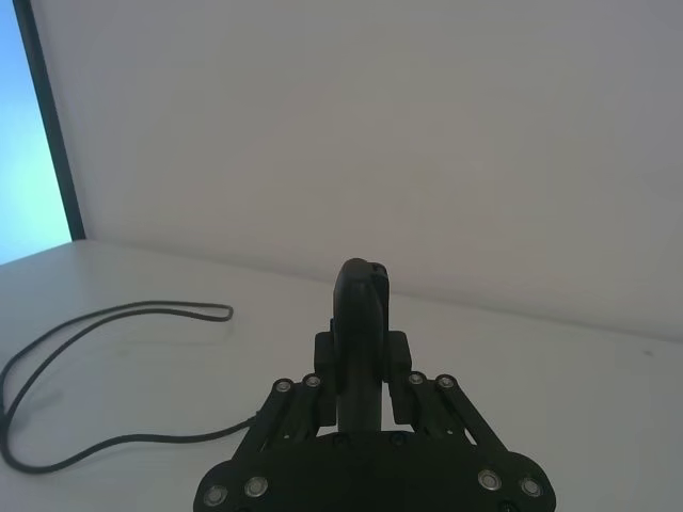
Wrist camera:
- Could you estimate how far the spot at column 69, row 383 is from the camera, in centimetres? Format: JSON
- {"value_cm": 37.0}
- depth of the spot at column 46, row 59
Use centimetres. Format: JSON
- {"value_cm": 72.8}
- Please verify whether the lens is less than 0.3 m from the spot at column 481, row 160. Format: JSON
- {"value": false}
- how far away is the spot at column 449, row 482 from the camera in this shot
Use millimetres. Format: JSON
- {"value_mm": 100}
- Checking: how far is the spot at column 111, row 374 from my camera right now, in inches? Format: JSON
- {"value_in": 14.8}
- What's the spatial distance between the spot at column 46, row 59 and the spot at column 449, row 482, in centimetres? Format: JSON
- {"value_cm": 92.0}
